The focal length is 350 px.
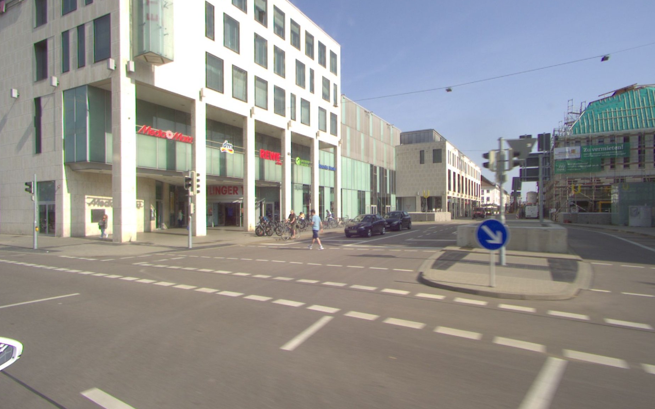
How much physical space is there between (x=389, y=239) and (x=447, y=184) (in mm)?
49114

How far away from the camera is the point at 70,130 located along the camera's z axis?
22322mm

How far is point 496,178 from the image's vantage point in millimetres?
10116

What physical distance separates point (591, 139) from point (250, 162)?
52959 millimetres

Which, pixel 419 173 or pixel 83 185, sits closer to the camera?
pixel 83 185

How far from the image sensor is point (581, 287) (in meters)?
7.42

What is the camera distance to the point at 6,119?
26.0 m

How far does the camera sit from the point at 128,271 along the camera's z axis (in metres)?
9.87

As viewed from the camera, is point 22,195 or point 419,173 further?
point 419,173

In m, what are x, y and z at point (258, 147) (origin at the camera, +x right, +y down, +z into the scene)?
(-6.89, -5.43, 34.67)

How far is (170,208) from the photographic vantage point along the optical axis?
33650 millimetres

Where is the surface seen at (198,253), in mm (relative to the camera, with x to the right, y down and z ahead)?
(-5554, 2019, 14966)

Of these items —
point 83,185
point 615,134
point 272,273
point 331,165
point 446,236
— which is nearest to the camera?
point 272,273

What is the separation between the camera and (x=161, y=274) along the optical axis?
919cm

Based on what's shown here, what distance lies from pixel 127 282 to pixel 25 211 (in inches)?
920

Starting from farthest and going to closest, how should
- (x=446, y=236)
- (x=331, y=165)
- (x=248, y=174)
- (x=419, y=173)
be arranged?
1. (x=419, y=173)
2. (x=331, y=165)
3. (x=248, y=174)
4. (x=446, y=236)

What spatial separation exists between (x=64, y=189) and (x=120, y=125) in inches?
259

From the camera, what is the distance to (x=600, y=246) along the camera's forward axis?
53.9 ft

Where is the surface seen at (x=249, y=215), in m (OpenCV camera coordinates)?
(-6.48, 0.84, 28.71)

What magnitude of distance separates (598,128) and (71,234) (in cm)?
6800

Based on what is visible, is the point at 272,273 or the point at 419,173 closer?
the point at 272,273

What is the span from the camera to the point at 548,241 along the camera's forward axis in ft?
40.6

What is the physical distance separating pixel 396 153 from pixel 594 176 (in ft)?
106
